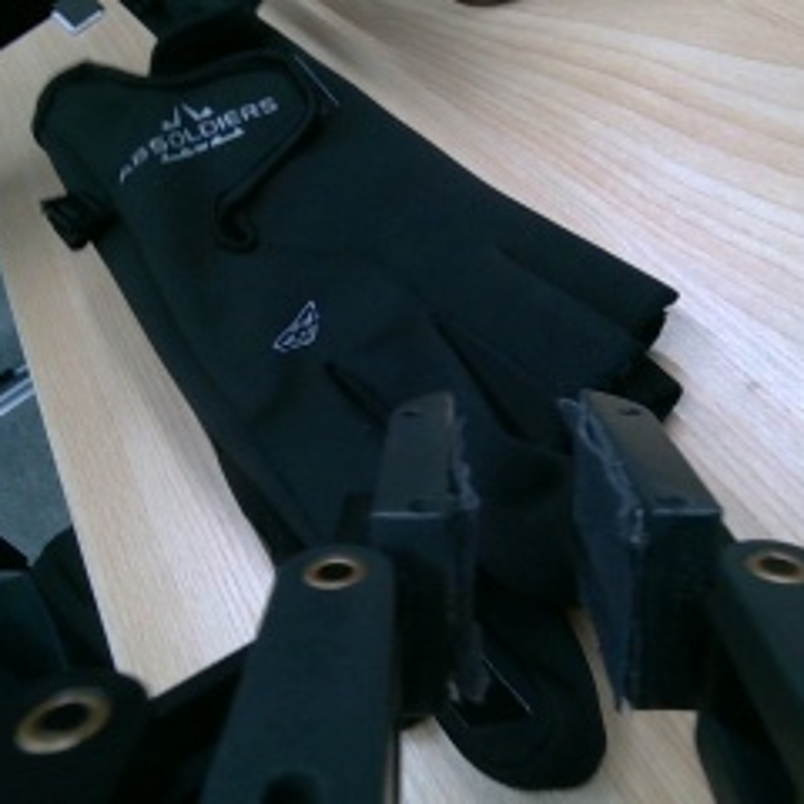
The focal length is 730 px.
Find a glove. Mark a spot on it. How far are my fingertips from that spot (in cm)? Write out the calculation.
Where the fingertips would meet: pixel (512, 444), depth ≈ 11.2 cm
Glove: pixel (343, 286), depth ≈ 19.5 cm
Ahead = object depth - fingertip depth = 19.5 - 11.2 = 8.3 cm
Right of the fingertips ≈ -3.8 cm
Down from the fingertips ≈ -3.7 cm
Distance = sqrt(ahead^2 + right^2 + down^2) = sqrt(8.3^2 + (-3.8)^2 + (-3.7)^2) = 9.8 cm
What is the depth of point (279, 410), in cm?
17.8
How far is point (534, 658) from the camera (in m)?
0.131
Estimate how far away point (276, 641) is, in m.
0.059
